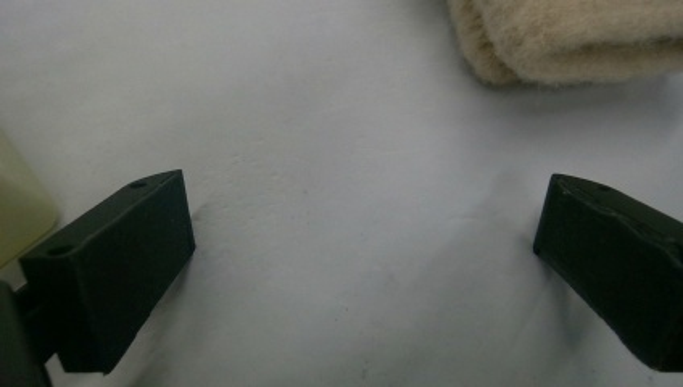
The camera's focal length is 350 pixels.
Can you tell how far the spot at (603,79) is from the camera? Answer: about 9.8cm
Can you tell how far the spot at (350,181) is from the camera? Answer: about 10.1cm
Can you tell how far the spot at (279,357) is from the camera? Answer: about 8.1cm
